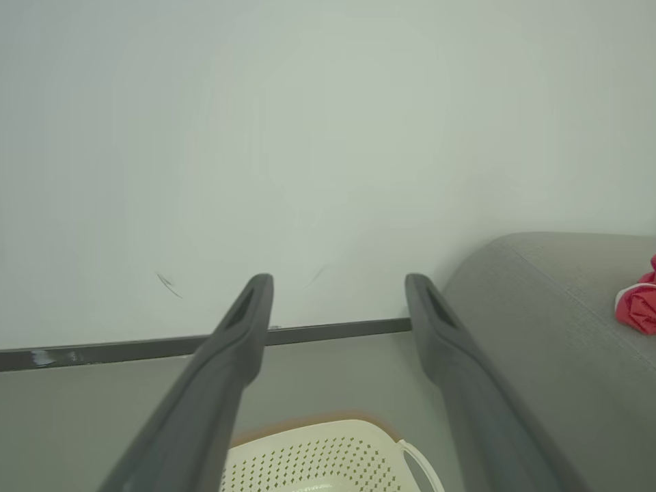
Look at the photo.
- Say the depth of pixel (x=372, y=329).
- About 74.7 cm.
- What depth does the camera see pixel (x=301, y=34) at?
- About 36.2 cm.
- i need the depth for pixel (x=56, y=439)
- About 44.7 cm.
